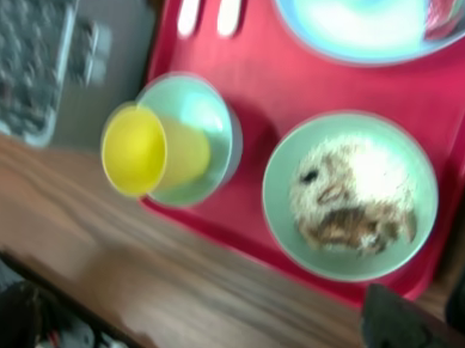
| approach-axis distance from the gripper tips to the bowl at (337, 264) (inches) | 6.3 |
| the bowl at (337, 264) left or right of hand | right |
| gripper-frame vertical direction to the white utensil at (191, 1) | up |
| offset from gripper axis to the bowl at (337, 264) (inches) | 4.1 to the right / 4.9 down |
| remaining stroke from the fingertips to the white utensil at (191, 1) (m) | 0.354 |
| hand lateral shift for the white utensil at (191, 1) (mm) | 10 to the left |
